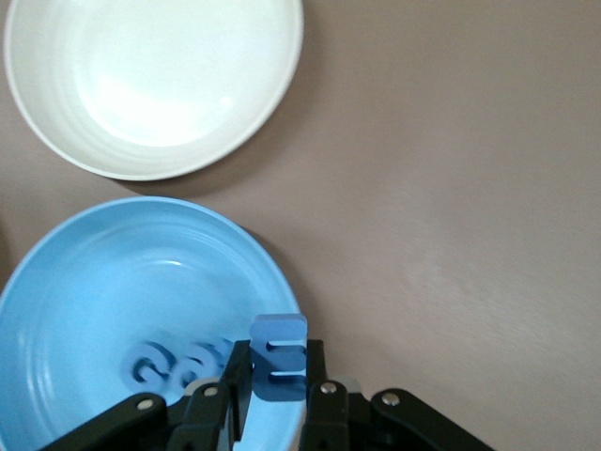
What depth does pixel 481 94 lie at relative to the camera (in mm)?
242

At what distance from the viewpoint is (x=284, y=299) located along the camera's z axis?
0.218m

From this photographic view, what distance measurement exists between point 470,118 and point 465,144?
0.058ft

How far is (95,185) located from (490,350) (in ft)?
0.945

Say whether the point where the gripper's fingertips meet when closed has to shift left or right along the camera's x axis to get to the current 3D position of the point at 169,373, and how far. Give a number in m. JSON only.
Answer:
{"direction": "left", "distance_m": 0.074}

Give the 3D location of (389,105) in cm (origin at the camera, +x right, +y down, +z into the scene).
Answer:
(5.9, -8.3, 24.6)

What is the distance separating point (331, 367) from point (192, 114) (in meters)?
0.195

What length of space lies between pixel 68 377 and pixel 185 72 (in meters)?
0.222

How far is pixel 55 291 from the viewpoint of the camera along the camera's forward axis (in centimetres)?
23.9

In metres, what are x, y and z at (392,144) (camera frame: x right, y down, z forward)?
(0.060, -0.056, 0.244)

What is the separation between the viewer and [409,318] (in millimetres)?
232

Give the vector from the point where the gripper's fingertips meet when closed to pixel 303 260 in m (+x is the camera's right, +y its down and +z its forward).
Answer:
(0.012, -0.038, 0.077)

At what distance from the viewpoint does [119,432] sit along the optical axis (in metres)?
0.096

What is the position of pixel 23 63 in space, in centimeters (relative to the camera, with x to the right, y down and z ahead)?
(-19.1, -11.2, 24.7)

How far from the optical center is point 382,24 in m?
0.252

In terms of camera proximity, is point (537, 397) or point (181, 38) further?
point (181, 38)

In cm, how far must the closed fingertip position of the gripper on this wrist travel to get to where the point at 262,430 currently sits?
8.4

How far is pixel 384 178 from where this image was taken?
0.242m

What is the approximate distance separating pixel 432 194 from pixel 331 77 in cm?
10.5

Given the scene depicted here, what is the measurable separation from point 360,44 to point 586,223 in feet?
0.622

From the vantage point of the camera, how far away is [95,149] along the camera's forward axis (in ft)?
0.803

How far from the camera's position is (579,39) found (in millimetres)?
241

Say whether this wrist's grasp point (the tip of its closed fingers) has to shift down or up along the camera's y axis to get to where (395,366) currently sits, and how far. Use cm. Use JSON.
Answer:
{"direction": "down", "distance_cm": 2.9}

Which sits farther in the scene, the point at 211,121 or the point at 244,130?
the point at 211,121
